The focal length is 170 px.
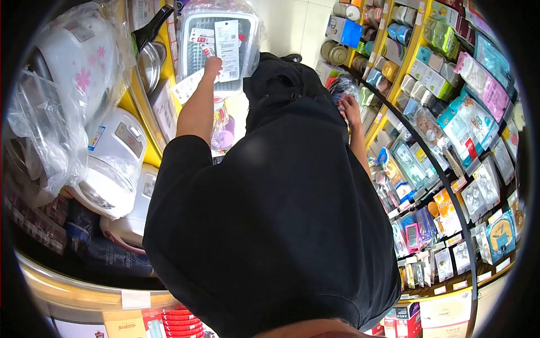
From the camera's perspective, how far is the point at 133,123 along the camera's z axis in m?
0.294

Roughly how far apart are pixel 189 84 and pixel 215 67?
0.579 ft

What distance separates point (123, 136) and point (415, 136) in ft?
3.820

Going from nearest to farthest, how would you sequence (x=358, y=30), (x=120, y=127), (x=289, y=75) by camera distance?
(x=120, y=127), (x=289, y=75), (x=358, y=30)

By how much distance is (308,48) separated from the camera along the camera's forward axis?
1033 mm

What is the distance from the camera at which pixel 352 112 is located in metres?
0.474

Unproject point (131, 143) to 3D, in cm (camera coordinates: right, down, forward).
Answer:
(-28.2, -5.4, 28.0)

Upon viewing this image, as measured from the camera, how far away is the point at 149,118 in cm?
36.2

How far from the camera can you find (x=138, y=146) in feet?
1.002

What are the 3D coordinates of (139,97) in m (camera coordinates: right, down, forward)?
(-0.304, -0.173, 0.307)

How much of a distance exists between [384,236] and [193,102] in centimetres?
46.3

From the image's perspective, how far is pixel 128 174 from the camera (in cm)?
25.2

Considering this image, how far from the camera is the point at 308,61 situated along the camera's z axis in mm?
1107

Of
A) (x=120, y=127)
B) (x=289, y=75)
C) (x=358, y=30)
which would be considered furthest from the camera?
(x=358, y=30)

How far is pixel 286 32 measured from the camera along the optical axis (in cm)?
95.3

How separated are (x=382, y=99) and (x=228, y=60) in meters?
0.924

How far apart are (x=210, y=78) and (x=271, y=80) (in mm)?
193

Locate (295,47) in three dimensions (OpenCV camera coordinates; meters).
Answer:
(0.222, -0.894, 1.025)

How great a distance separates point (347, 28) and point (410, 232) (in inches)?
52.62

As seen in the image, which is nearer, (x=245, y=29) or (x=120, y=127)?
(x=120, y=127)

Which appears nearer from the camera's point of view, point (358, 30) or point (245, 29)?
point (245, 29)

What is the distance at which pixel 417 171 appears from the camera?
70.4 centimetres

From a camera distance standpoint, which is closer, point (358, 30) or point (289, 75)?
point (289, 75)
